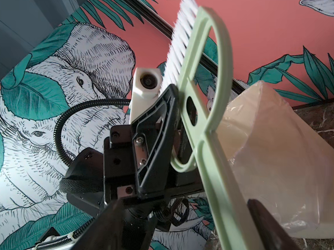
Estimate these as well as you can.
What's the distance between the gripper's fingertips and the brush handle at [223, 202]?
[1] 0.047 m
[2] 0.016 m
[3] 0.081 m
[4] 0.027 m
4
